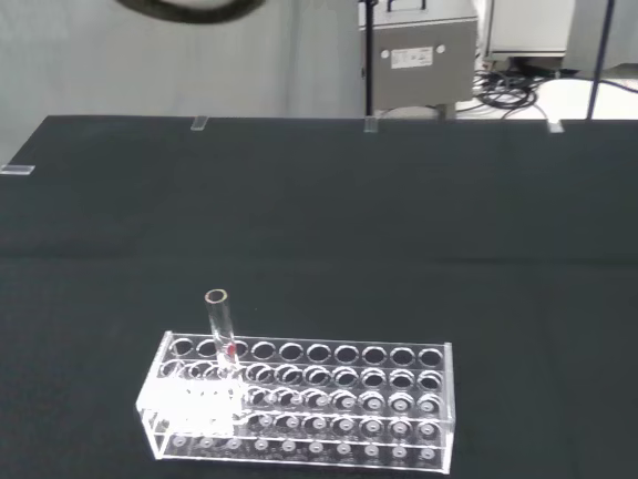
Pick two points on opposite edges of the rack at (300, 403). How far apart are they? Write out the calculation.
Physical size ≈ 25.3 cm
Edge pixels: (148, 373), (453, 389)
Apparent size = sqrt((453 - 148)^2 + (389 - 373)^2) = 305 px
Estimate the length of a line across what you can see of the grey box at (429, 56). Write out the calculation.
Physical size ≈ 33.7 cm
Edge pixels: (375, 56), (474, 57)
Apparent size = sqrt((474 - 375)^2 + (57 - 56)^2) = 99 px
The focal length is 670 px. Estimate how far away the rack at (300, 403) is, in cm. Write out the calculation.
Depth = focal length * physical size / apparent size = 670 * 25.3 / 305 = 55.6 cm
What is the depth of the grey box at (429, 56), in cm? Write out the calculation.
Depth = focal length * physical size / apparent size = 670 * 33.7 / 99 = 228.1 cm
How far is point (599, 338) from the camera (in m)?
0.687
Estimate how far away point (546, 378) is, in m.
0.647
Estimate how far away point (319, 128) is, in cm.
101.6
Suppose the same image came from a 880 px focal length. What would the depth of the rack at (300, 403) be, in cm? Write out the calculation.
Depth = focal length * physical size / apparent size = 880 * 25.3 / 305 = 73.0 cm
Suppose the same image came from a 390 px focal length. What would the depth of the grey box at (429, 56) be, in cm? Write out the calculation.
Depth = focal length * physical size / apparent size = 390 * 33.7 / 99 = 132.8 cm
